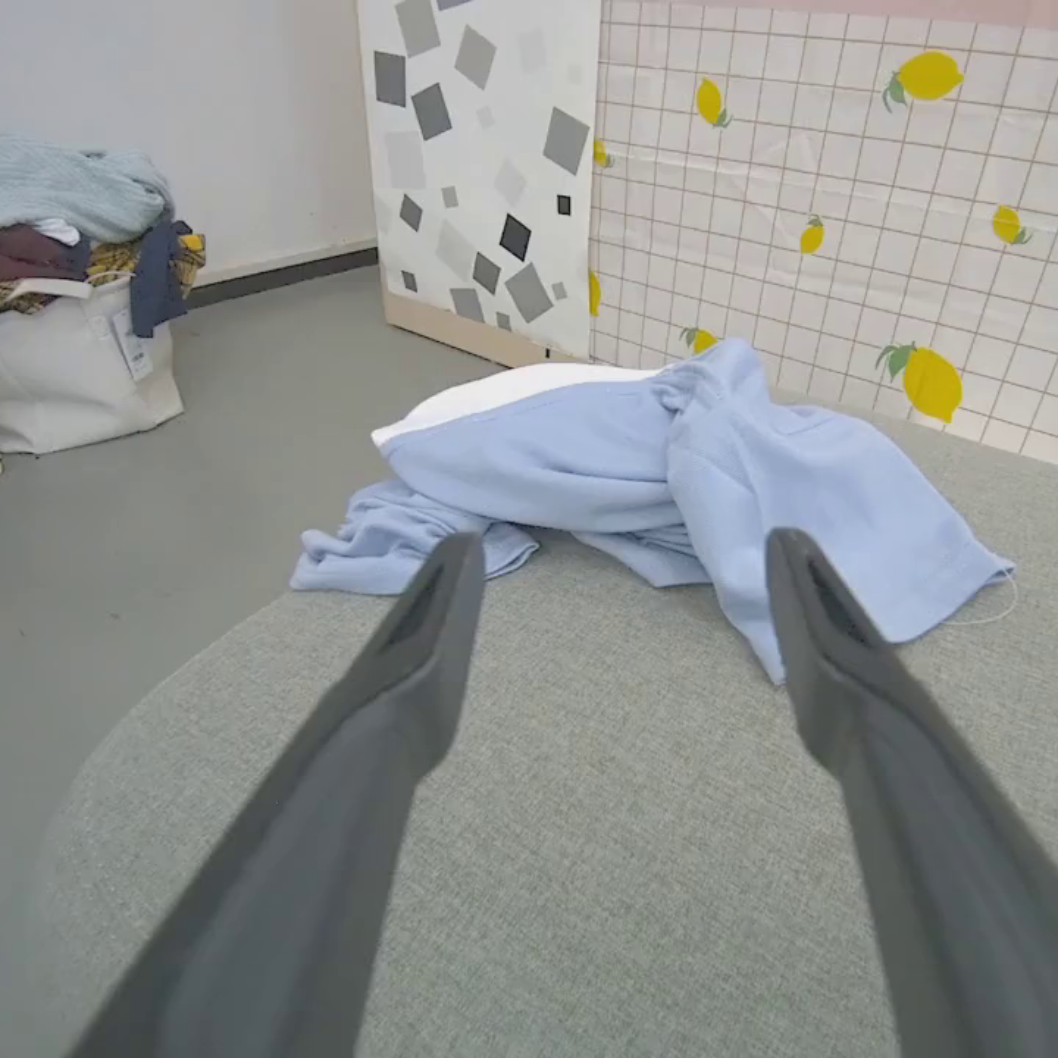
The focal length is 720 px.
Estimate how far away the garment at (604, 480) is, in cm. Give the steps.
Physical span: about 30.6 cm
Opposite edges: (384, 438), (1000, 557)
Apparent span = sqrt((1000 - 384)^2 + (557 - 438)^2) = 627 px
Depth = focal length * physical span / apparent span = 720 * 30.6 / 627 = 35.1 cm
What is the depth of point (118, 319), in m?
1.061
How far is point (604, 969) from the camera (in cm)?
20.2
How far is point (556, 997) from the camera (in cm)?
19.7
